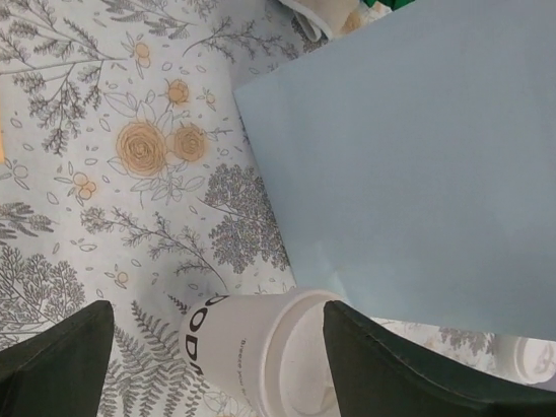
1. Tell me whether the white-lidded pale paper cup at pixel (252,344) is left or right of the end effector.
right
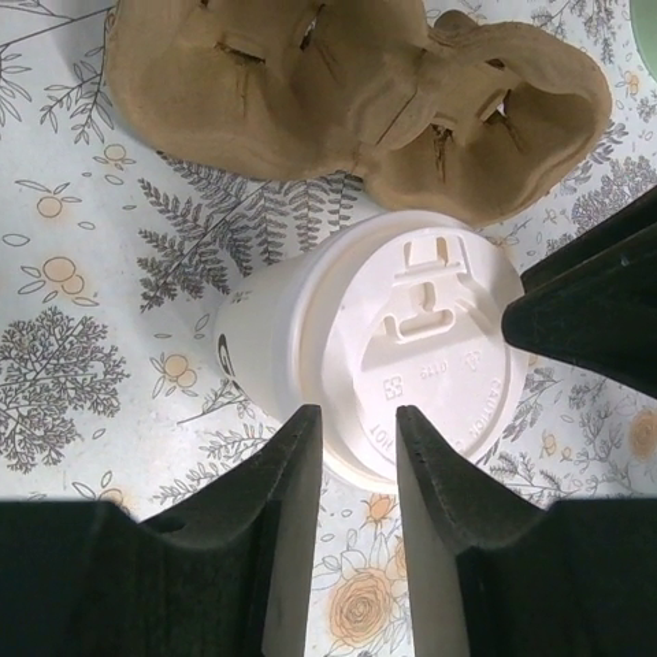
2. Tell me whether the lid at pixel (416,352) is left or right of the end effector.
right
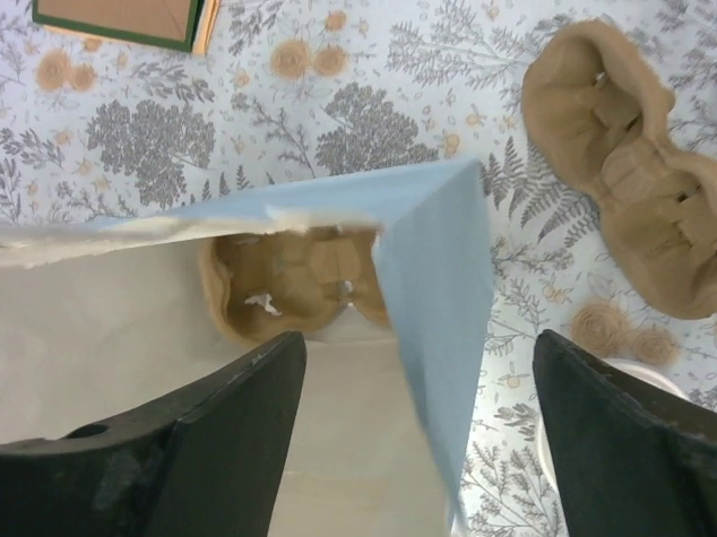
3. Tell me whether the brown pulp tray at pixel (689,232) is left or right of the end effector.
right
